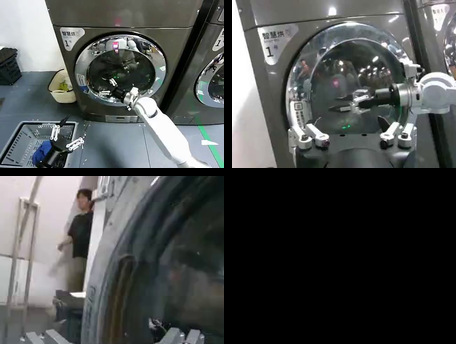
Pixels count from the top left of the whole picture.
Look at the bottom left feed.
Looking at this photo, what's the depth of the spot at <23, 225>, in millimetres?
roughly 1378 mm
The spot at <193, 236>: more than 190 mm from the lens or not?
yes
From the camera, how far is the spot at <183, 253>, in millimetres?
roughly 294 mm
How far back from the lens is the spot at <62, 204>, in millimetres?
roughly 1554 mm
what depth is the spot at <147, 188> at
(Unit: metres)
roughly 0.280 m
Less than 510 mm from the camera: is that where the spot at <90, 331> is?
yes
